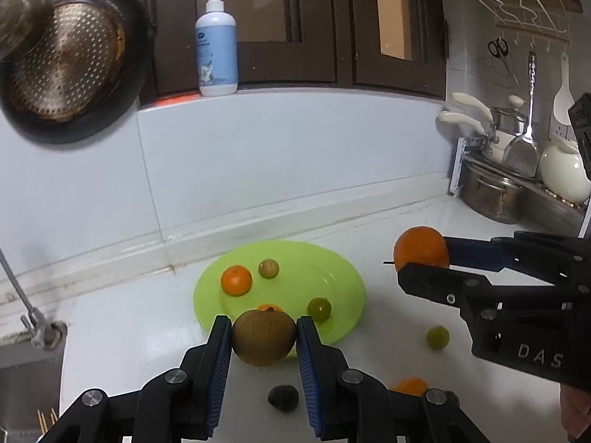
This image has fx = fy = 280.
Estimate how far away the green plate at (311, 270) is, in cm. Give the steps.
Actual size: about 21.9 cm
Opposite edges: (198, 280), (365, 298)
Apparent size = sqrt((365 - 198)^2 + (298 - 280)^2) = 168 px
Distance = focal length * actual size / apparent size = 280 * 21.9 / 168 = 36.5 cm
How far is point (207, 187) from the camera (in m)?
0.412
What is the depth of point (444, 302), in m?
0.118
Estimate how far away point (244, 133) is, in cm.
39.1
